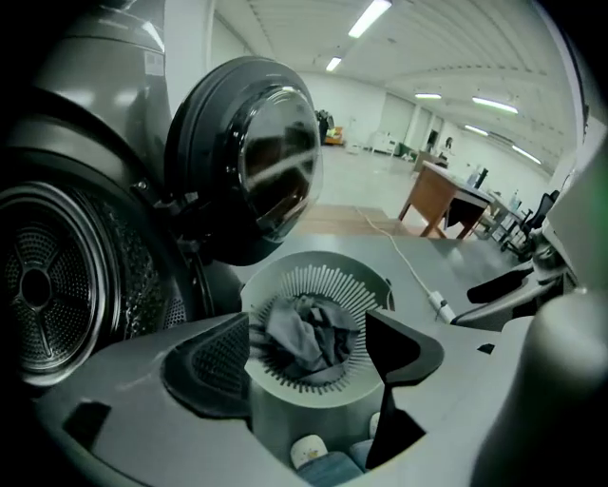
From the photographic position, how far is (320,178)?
17.80 inches

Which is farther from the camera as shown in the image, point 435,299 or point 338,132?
point 338,132

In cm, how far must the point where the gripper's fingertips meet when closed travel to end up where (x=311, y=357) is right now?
24.9

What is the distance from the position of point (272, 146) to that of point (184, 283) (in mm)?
276

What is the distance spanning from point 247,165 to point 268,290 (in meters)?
0.310

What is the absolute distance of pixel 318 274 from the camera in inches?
16.92

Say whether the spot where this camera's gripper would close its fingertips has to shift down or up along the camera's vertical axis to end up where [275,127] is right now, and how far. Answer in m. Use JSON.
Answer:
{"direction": "up", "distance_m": 0.245}

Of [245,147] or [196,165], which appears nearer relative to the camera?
[196,165]

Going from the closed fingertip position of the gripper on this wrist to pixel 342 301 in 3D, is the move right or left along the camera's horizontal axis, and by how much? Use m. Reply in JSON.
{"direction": "right", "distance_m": 0.116}

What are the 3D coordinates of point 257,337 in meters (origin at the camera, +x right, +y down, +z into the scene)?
(-0.116, 0.221, 0.291)

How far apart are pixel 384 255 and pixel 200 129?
0.862 meters

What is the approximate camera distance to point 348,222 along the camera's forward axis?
1138mm

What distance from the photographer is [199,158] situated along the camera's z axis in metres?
0.129

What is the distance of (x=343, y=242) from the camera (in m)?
0.810

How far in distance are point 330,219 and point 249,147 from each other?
3.365 feet

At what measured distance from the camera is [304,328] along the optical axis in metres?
0.298

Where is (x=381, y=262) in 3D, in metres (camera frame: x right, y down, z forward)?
(0.390, 0.107, 0.711)

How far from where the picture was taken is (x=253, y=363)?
0.215 meters

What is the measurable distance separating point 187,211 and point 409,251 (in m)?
1.012

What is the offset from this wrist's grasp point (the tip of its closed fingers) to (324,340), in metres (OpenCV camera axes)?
(0.032, 0.182, 0.194)

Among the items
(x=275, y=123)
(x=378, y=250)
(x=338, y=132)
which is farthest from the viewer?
(x=338, y=132)

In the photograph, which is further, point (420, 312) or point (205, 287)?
point (420, 312)

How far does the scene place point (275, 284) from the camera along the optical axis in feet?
1.287

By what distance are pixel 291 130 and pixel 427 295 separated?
0.857 meters

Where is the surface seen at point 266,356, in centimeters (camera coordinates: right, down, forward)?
(-9.5, 26.1, 27.3)

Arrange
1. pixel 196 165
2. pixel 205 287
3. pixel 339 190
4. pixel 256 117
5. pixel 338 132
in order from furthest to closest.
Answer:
1. pixel 338 132
2. pixel 339 190
3. pixel 205 287
4. pixel 256 117
5. pixel 196 165

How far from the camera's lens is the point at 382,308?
32.4 cm
